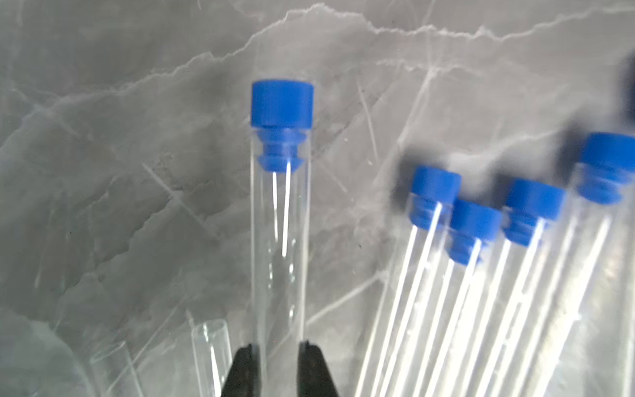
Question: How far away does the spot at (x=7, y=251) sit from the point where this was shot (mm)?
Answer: About 159 millimeters.

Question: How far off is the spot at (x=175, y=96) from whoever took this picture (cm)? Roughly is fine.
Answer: About 14 centimeters.

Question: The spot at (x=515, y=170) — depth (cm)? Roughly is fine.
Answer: About 13 centimeters.

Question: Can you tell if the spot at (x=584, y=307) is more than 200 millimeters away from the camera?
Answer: No.

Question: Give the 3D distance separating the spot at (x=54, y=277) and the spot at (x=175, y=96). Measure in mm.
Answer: About 104 millimeters.

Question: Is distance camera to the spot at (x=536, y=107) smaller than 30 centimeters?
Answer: Yes.

